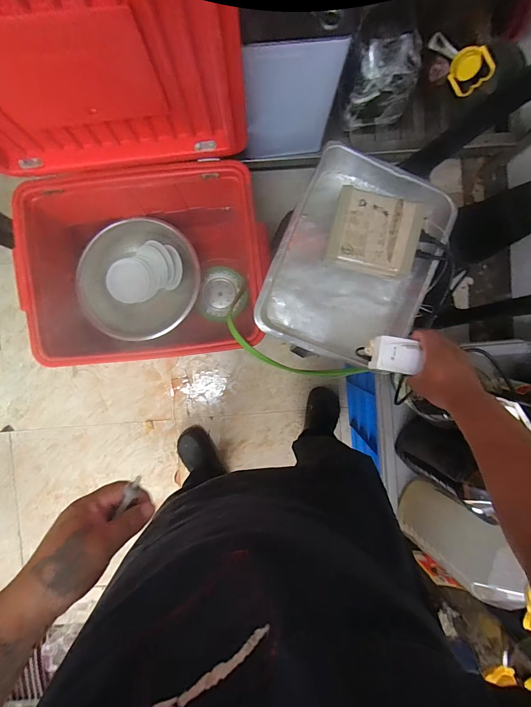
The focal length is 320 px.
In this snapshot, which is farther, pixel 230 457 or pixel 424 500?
pixel 230 457

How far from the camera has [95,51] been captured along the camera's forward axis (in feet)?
1.69

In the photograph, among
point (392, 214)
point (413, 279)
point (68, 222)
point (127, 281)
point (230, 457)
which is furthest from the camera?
point (230, 457)

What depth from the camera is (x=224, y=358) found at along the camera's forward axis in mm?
1160

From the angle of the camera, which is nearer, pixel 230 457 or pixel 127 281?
pixel 127 281

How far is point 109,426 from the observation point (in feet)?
3.80

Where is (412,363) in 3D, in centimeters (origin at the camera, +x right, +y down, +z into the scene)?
(24.7, 1.7, 53.8)

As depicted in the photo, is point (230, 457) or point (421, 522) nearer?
point (421, 522)

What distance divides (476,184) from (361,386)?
0.83 meters

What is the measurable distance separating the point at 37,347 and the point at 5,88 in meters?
0.52

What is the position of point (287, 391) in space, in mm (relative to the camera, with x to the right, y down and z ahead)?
(81, 140, 1172)

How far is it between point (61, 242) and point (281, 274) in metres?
0.62

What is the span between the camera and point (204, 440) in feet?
3.70

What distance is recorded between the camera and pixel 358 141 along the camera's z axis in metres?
0.97

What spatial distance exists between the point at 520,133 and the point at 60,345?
1.44 meters

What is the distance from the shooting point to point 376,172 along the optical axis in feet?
2.19

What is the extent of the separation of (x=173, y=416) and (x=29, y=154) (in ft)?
2.75

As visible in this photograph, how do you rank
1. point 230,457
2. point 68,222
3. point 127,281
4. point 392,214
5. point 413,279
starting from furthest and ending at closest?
point 230,457 > point 127,281 > point 68,222 > point 413,279 > point 392,214

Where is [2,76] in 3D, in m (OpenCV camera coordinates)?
(-0.435, -0.459, 0.529)

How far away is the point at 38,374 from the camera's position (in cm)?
115.7

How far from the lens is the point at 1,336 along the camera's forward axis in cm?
113.8

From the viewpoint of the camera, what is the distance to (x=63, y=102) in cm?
59.5

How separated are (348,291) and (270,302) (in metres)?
0.18
